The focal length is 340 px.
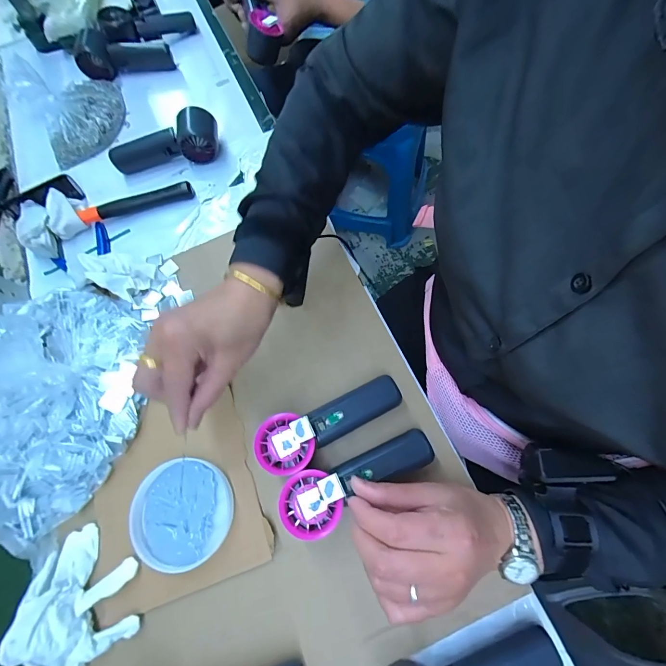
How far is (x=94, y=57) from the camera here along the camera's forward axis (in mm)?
565

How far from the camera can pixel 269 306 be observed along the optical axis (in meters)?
0.298

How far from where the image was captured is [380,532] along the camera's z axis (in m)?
0.247

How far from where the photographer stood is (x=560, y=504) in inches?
11.50

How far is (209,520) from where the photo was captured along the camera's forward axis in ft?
1.143

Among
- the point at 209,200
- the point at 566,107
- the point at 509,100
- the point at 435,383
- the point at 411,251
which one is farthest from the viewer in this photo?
the point at 411,251

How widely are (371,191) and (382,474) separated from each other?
1.218m

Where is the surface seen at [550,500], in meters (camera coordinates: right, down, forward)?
(0.187, 0.144, 0.293)

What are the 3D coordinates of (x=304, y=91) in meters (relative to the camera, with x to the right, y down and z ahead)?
(-0.026, -0.221, 0.312)

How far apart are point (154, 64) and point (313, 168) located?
0.526 meters

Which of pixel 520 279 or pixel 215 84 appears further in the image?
pixel 215 84

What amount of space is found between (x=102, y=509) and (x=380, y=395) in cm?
31.8

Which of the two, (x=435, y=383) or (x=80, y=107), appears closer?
(x=435, y=383)

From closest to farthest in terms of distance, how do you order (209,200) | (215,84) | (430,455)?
(430,455)
(209,200)
(215,84)

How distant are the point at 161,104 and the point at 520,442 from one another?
760 mm

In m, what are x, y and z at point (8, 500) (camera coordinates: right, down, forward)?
(-0.335, 0.173, 0.353)

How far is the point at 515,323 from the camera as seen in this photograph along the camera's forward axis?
233 mm

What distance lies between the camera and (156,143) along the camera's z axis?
0.498 metres

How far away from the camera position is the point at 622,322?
17.5cm

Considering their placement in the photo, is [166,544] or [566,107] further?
[166,544]

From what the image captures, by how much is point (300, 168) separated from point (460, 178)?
0.457 feet

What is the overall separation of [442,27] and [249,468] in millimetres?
411

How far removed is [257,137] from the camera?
0.531 m
